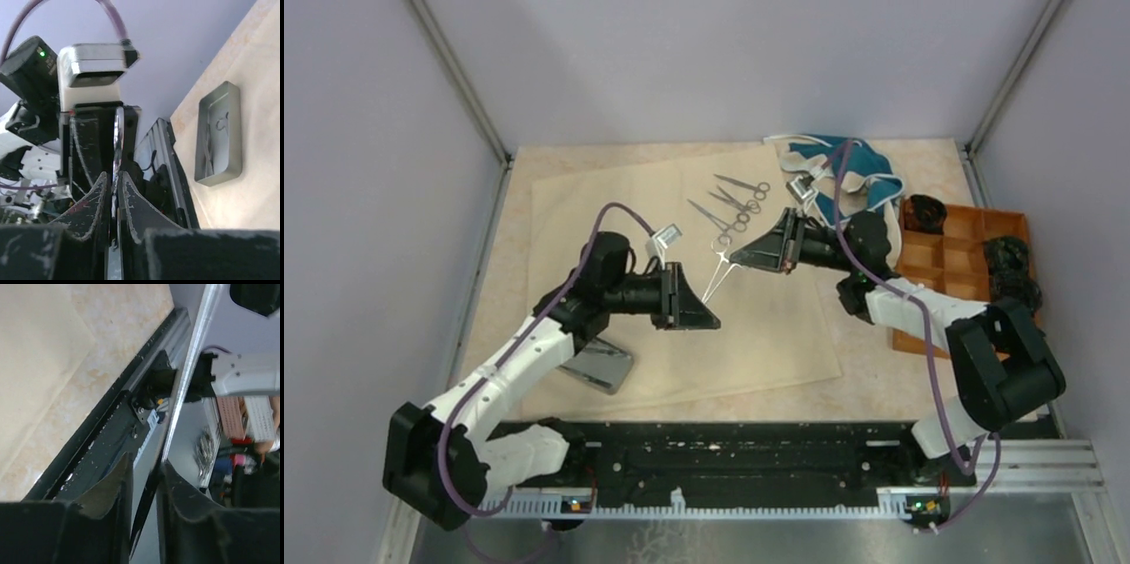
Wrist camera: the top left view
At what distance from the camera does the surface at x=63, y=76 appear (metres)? 0.215 metres.
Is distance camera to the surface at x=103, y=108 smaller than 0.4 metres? Yes.
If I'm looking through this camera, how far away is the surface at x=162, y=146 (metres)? 0.722 metres.
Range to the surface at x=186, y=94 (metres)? 0.776 metres.
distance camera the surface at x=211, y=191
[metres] 0.463 metres.
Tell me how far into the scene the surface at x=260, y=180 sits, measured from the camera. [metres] 0.379 metres.
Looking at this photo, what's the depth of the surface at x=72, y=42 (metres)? 0.660 metres.
